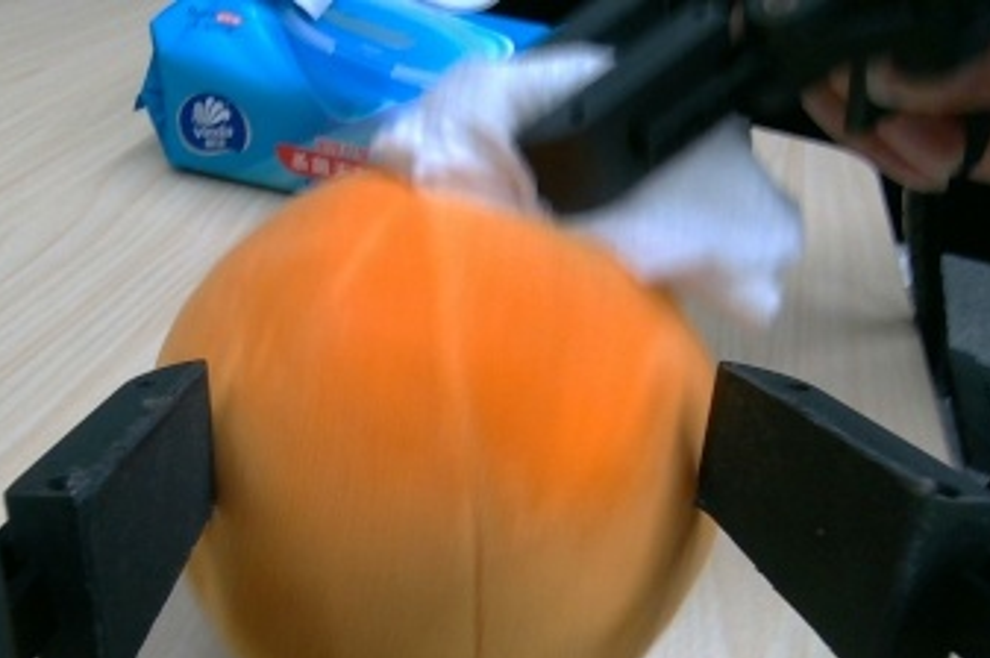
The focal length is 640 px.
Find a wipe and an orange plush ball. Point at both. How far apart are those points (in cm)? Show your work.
Wipe: at (703, 227), depth ≈ 12.4 cm
Orange plush ball: at (450, 550), depth ≈ 9.4 cm
Offset across the image ≈ 7.5 cm
Depth offset = 12.4 - 9.4 = 3.0 cm
Distance = √(offset across the image² + depth offset²) = √(7.5² + 3.0²) = 8.1 cm
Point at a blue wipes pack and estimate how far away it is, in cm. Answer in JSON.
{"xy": [274, 83], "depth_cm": 26.7}
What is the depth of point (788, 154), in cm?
38.0
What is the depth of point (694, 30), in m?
0.10
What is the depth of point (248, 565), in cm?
8.9
